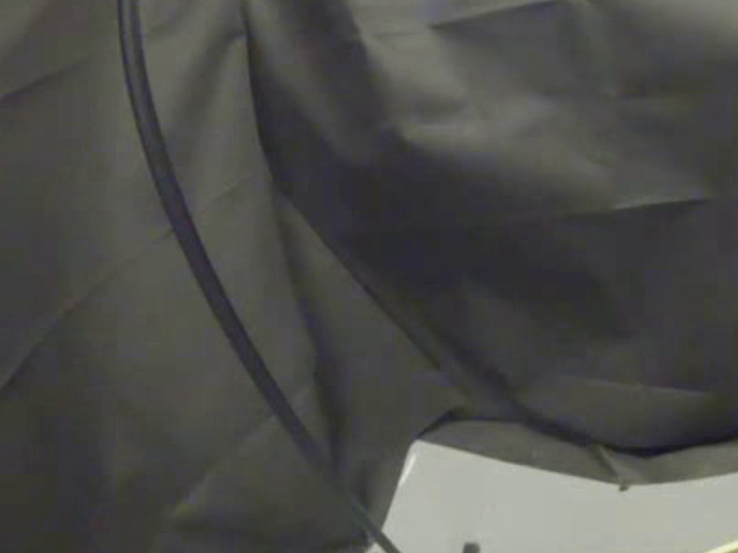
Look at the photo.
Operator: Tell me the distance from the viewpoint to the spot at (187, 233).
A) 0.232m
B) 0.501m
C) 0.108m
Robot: B
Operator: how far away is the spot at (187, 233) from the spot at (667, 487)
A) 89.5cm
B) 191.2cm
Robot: A
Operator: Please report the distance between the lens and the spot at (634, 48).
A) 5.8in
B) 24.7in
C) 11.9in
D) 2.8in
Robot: B
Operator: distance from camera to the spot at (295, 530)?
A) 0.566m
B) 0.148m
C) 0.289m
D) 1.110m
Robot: D
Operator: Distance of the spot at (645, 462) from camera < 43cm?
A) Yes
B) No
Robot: B
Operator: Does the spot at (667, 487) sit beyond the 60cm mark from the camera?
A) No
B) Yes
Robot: B
